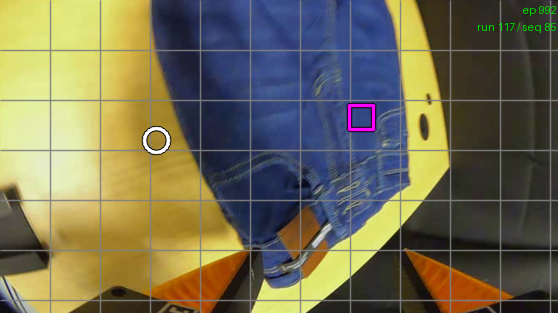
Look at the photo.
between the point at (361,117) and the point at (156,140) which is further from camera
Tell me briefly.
The point at (361,117) is further.
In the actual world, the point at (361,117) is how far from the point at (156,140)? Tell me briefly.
Roughly 22.5 cm in a straight line.
